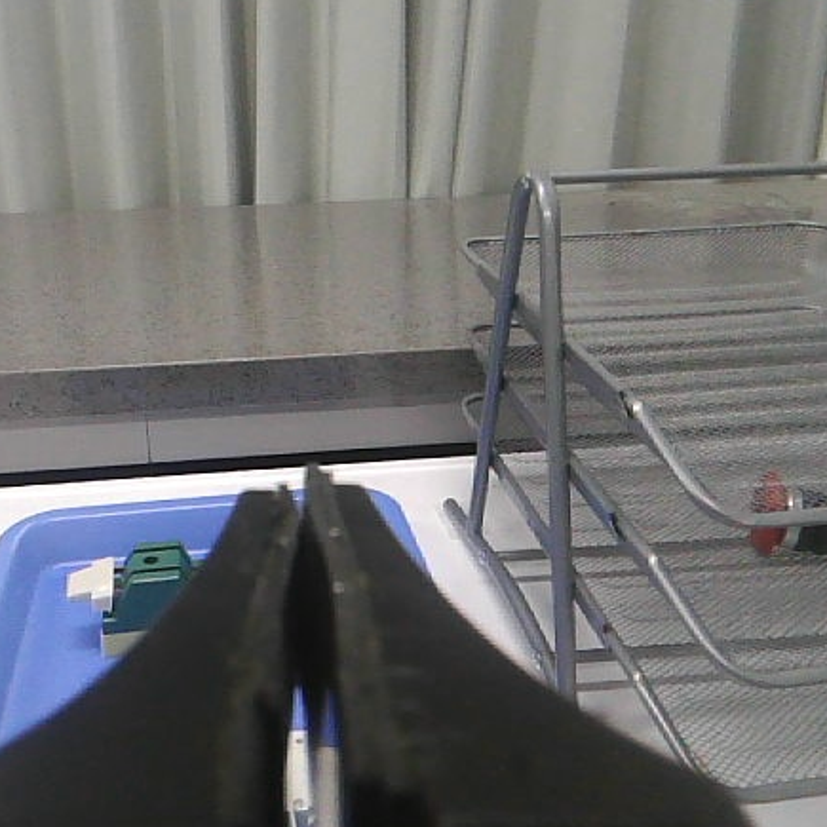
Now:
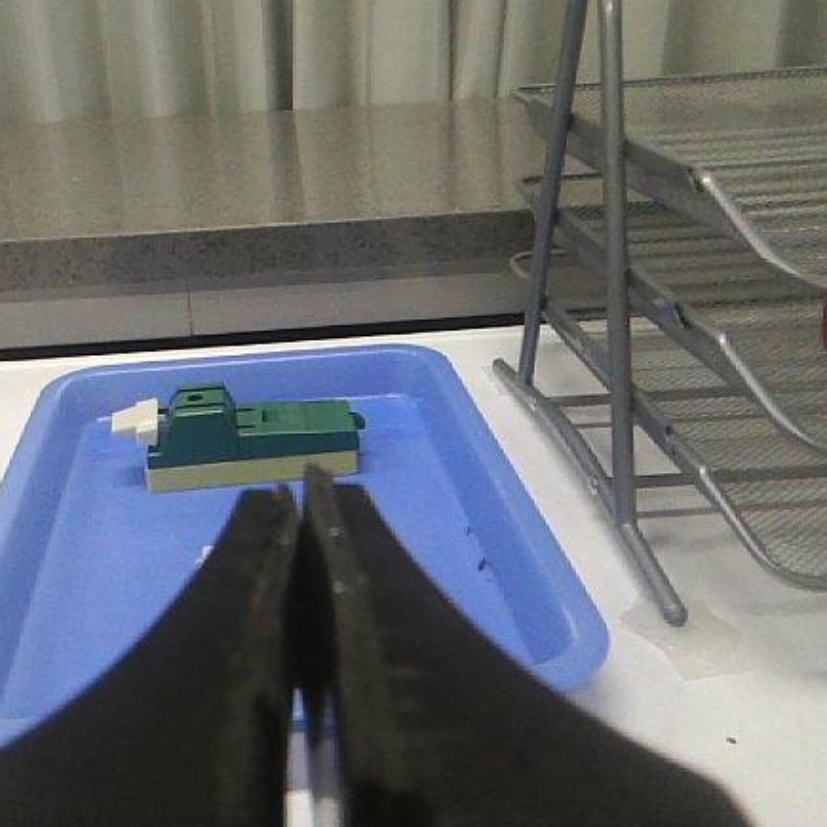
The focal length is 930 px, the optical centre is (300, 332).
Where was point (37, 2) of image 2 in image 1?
[2, 99]
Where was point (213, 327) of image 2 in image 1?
[171, 455]
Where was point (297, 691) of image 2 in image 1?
on the gripper
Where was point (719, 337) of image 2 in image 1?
[650, 556]
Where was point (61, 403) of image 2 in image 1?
[19, 553]
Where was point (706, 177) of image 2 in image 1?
[636, 404]
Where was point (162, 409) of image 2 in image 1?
[118, 569]
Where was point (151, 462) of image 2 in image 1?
[105, 628]
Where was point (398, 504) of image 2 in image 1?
hidden
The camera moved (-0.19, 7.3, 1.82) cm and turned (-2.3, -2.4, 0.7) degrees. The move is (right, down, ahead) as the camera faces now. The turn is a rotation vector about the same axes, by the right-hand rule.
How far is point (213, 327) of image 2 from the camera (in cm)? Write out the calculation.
Match in image 1: (171, 455)
Lens distortion: small
With the camera's turn undone = (171, 455) rotated by (2.3, 2.4, -0.7) degrees = (212, 418)
Disparity in y = 418 - 327 = 91 px
Pixels from centre = 418 - 332 = 86 px
Depth = (focal length · move down - pixels from centre · move ahead) / disparity = (930 · 7.3 - 86 · 1.82) / 91 = (6789 - 156.52) / 91 = 6632.48 / 91 = 72.9 cm
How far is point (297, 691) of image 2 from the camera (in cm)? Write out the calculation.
Match in image 1: it moves with the camera, so can't triangulate
Estimated depth ≈ 10.3 cm
